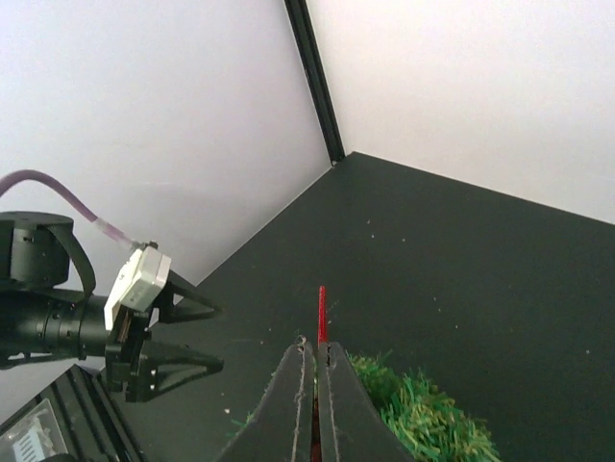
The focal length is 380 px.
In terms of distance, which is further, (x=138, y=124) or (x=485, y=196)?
(x=485, y=196)

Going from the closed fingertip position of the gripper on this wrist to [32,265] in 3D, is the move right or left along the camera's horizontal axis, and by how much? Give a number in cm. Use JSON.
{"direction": "left", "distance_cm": 22.9}

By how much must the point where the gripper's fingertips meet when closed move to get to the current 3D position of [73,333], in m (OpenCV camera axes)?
(-0.202, 0.054, 0.226)

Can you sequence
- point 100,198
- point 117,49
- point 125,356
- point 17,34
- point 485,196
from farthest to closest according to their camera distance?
1. point 485,196
2. point 100,198
3. point 117,49
4. point 17,34
5. point 125,356

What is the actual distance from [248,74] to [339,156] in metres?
0.317

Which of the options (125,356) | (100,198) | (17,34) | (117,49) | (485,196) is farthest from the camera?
(485,196)

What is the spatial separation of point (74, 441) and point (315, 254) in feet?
1.623

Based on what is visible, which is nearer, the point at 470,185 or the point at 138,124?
the point at 138,124

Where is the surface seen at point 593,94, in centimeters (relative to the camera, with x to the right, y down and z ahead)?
(37.8, -17.9, 48.5)

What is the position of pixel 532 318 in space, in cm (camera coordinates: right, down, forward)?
(31.6, 11.8, 51.4)

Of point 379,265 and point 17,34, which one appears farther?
point 379,265

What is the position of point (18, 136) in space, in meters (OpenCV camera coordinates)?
(-0.397, -0.134, 0.518)

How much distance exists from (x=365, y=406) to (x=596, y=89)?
0.594 meters

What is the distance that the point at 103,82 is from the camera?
1.838ft

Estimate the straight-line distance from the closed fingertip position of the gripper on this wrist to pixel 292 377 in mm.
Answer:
22

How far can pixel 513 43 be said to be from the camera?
1.682 feet

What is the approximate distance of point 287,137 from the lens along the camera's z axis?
0.835 m

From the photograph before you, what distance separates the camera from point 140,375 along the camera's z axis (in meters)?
0.317

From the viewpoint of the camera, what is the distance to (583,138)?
527mm

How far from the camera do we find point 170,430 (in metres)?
0.554

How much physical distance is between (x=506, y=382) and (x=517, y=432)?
59 mm

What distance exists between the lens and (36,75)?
50.7 centimetres

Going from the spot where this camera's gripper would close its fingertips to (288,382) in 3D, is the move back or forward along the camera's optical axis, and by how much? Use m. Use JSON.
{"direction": "back", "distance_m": 0.024}

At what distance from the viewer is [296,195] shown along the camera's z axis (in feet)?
2.991

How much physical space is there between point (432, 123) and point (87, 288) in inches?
24.46

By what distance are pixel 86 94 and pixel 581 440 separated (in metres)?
0.773

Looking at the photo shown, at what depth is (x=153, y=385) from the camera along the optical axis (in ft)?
1.100
